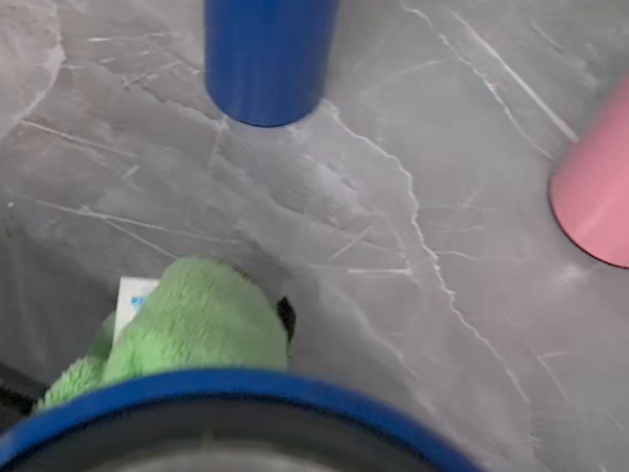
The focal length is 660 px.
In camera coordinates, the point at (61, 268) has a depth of 0.288 m.
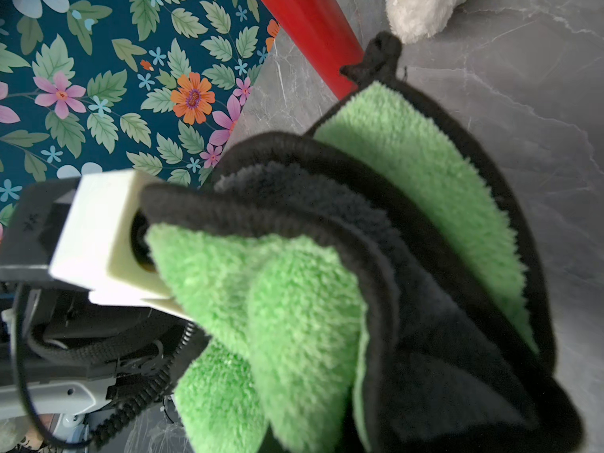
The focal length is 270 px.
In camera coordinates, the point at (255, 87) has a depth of 0.585 m.
